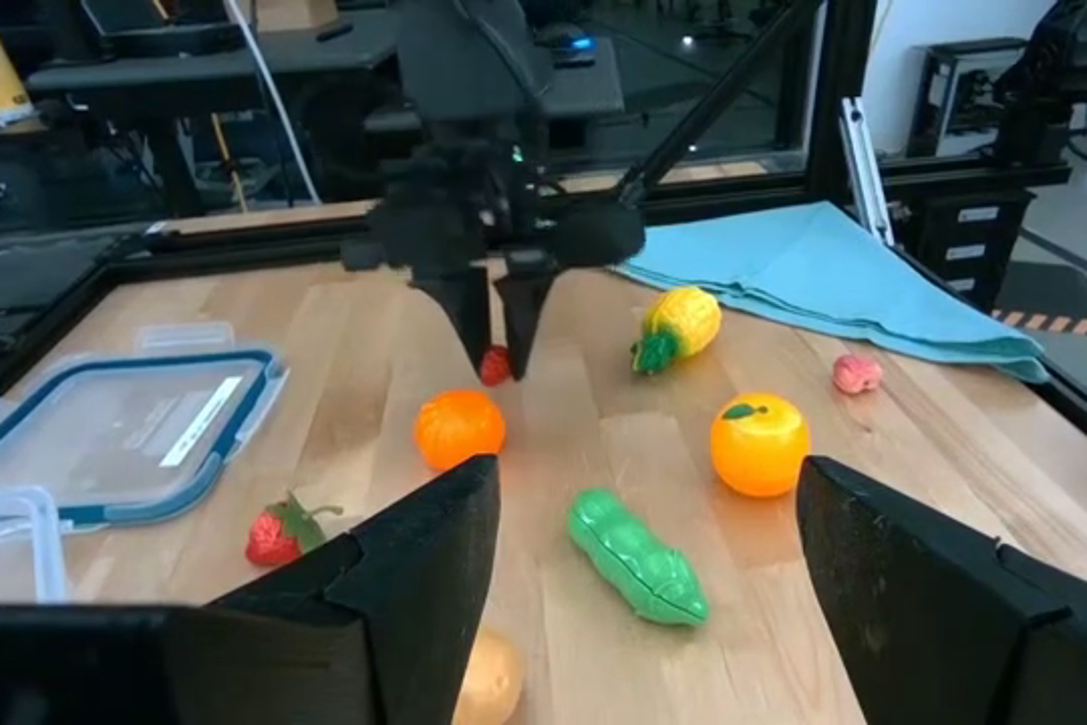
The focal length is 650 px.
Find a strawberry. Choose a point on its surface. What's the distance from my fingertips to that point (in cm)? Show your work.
Where the fingertips would meet: at (648, 482), depth ≈ 11.0 cm
Strawberry: at (288, 534), depth ≈ 32.1 cm
Ahead = object depth - fingertip depth = 32.1 - 11.0 = 21.1 cm
Right of the fingertips ≈ -15.8 cm
Down from the fingertips ≈ 6.3 cm
Total distance = sqrt(ahead^2 + right^2 + down^2) = sqrt(21.1^2 + (-15.8)^2 + 6.3^2) = 27.1 cm
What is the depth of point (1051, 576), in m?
0.065
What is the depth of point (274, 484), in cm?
38.3
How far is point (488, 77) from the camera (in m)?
0.295
